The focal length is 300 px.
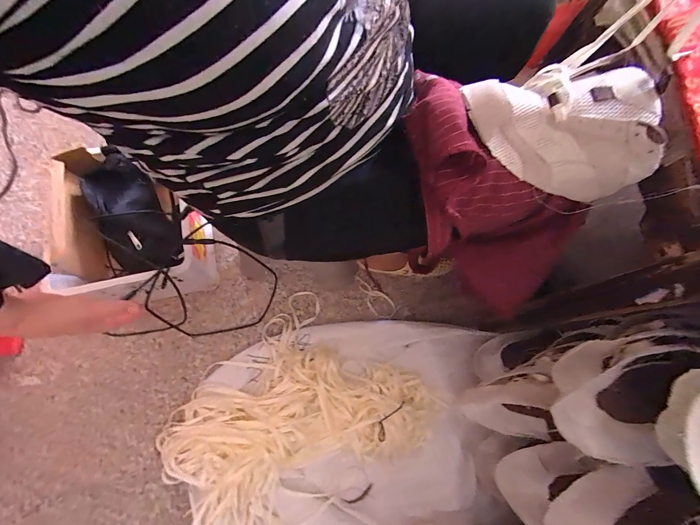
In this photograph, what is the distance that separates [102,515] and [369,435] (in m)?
0.495

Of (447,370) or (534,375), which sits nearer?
(534,375)

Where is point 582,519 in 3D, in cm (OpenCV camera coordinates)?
(28.5, 31.5, 36.2)

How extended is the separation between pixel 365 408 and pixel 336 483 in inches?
5.55

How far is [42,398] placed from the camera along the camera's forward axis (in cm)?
58.6

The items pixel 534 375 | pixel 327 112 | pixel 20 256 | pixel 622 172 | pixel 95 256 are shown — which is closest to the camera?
pixel 327 112

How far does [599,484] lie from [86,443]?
0.841m

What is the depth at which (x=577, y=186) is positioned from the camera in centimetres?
30.9

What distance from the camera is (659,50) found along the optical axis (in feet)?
0.973

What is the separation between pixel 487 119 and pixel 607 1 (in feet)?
0.888

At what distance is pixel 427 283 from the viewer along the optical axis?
715mm

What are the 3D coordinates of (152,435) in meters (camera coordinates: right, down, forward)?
(-0.380, 0.332, 0.569)

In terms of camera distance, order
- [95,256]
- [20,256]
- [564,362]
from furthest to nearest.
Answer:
[95,256]
[564,362]
[20,256]

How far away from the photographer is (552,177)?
0.309 metres

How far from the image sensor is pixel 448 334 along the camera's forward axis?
2.031 ft

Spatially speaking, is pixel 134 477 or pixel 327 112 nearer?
pixel 327 112

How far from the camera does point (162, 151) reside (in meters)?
0.232

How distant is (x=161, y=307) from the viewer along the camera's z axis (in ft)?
2.108

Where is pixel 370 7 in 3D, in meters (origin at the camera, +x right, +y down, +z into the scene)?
(0.015, -0.181, 0.211)

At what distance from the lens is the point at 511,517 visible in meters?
0.522

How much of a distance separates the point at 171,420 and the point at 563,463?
2.265 ft

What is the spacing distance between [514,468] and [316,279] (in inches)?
19.80

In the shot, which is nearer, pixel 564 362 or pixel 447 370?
pixel 564 362
